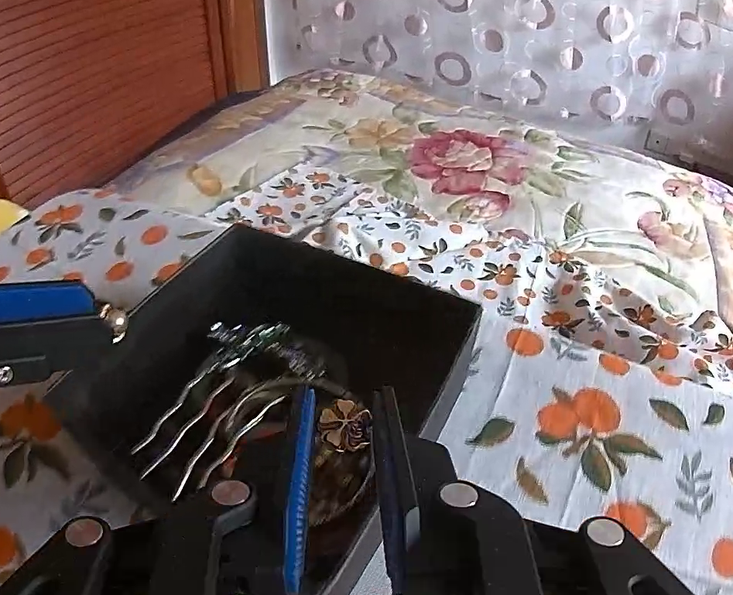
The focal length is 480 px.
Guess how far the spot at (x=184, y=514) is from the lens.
7.0 cm from the camera.
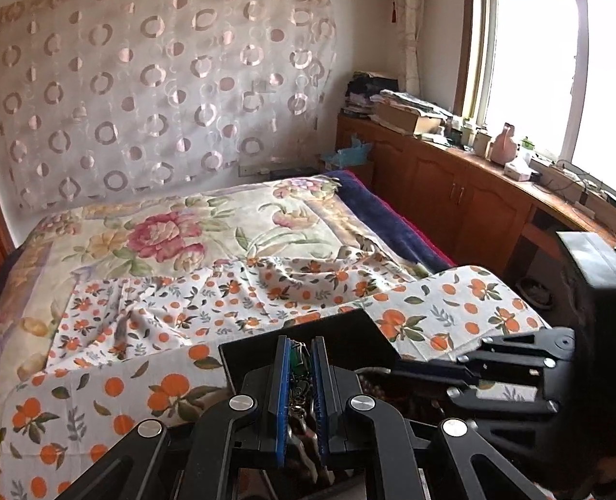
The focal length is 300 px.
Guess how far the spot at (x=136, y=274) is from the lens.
74.3 cm from the camera.
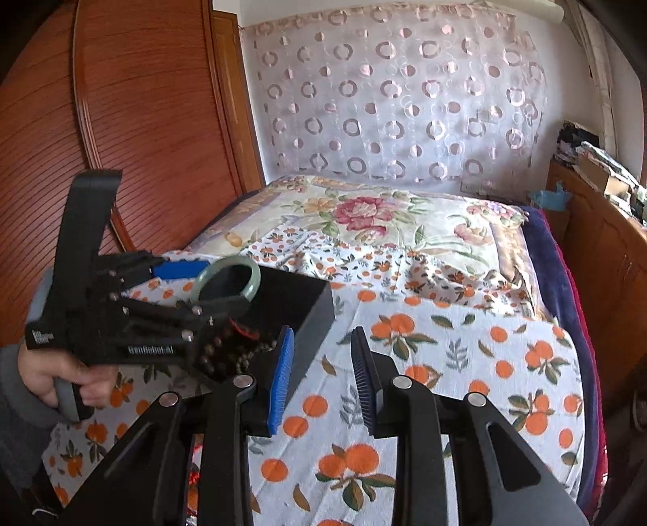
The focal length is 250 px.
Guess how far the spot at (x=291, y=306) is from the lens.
25.5 cm from the camera.
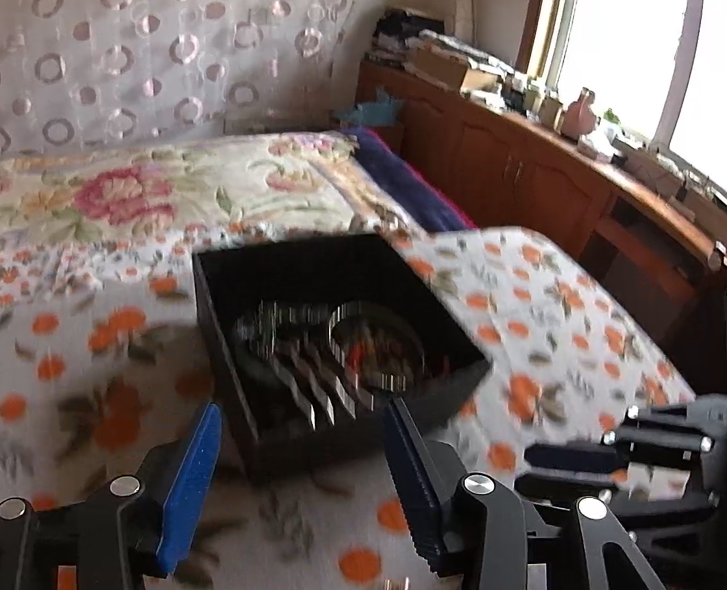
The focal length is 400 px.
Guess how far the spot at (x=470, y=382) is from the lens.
19.5 cm from the camera.
